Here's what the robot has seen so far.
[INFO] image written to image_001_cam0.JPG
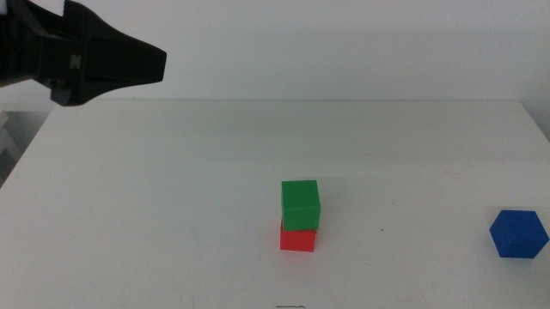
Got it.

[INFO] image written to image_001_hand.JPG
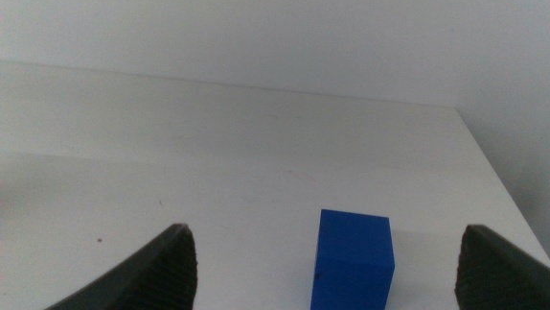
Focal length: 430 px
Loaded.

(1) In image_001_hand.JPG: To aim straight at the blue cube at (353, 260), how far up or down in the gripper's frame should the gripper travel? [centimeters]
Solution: 8.8 down
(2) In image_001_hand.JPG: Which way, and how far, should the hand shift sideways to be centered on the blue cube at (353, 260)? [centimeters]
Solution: 2.3 to the right
